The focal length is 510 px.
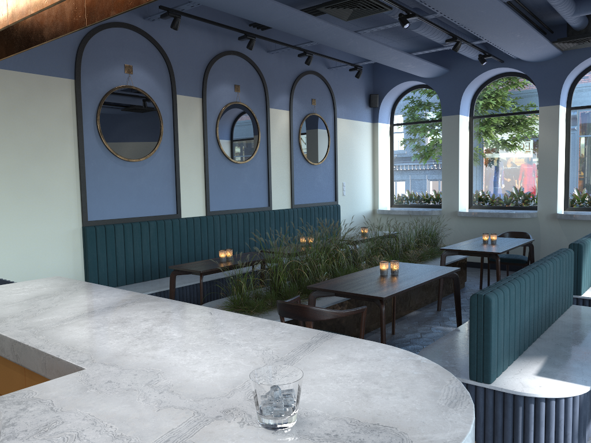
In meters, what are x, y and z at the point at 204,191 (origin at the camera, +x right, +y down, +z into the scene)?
(-1.19, -0.39, 6.73)

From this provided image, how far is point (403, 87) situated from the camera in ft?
32.4

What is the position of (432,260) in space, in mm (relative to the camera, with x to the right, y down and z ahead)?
(1859, 528, 6943)

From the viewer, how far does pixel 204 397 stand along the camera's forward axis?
118cm

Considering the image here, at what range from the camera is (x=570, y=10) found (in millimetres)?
6271

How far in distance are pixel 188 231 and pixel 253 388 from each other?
5575 millimetres

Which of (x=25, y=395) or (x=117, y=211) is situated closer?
(x=25, y=395)

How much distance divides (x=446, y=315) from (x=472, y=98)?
4.92 m

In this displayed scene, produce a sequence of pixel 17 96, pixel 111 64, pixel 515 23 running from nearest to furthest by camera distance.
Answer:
pixel 17 96, pixel 111 64, pixel 515 23

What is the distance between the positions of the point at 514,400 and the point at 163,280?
14.1 feet

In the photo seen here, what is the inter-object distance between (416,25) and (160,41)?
326 cm

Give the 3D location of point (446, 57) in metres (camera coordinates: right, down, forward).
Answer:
(2.66, -2.90, 9.02)

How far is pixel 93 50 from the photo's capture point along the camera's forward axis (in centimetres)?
545

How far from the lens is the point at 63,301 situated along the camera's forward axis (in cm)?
218

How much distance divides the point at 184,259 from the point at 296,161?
8.86ft

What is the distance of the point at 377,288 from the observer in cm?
392

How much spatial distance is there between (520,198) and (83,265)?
711 centimetres

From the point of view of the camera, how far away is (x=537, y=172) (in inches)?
342

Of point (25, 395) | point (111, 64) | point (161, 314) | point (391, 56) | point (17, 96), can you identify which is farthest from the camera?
point (391, 56)

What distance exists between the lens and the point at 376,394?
118 centimetres

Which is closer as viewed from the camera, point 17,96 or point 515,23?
point 17,96

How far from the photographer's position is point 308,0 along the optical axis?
21.7 feet

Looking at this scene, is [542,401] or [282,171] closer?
[542,401]
